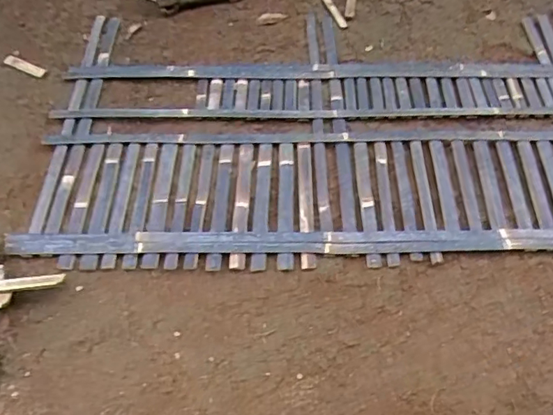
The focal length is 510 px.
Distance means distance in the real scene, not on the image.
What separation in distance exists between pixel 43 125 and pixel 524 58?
1.406 meters

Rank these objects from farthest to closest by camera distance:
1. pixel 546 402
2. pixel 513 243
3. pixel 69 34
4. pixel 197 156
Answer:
pixel 69 34 > pixel 197 156 > pixel 513 243 > pixel 546 402

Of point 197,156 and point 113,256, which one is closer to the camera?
point 113,256

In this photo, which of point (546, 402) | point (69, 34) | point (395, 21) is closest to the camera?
point (546, 402)

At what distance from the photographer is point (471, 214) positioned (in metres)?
1.234

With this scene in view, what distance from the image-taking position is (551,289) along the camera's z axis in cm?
113.9

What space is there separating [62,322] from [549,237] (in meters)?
1.143

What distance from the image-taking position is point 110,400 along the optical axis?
109.3cm

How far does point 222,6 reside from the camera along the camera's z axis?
5.581ft

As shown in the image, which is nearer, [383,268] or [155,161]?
[383,268]

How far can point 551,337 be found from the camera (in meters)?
1.089

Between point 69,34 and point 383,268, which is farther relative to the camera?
point 69,34

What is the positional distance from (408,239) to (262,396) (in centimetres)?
48.7

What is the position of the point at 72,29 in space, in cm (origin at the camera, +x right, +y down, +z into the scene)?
(-67.2, -59.3, 180.1)

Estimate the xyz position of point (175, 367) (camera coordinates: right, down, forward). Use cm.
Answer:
(-21.2, 34.1, 111.5)

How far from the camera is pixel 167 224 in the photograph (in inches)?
50.38

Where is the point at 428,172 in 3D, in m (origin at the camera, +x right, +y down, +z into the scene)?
(0.397, -0.091, 1.301)

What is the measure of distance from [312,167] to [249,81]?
13.43 inches

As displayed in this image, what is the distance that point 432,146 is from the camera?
4.382ft

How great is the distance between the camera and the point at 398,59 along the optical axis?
1.492m

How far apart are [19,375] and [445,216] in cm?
101.9

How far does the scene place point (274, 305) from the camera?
1161 mm

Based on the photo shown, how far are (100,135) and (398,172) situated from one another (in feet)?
2.673
